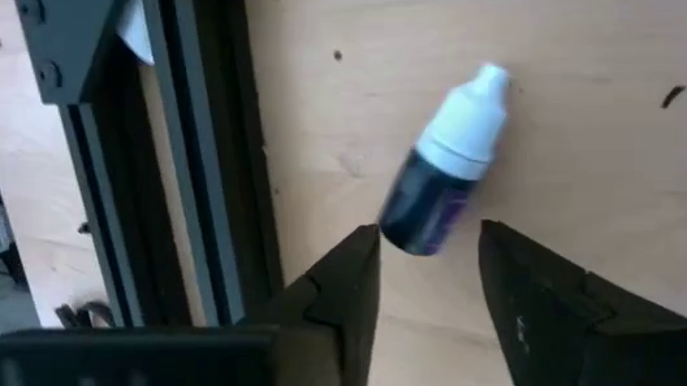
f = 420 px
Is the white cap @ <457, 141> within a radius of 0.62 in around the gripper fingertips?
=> No
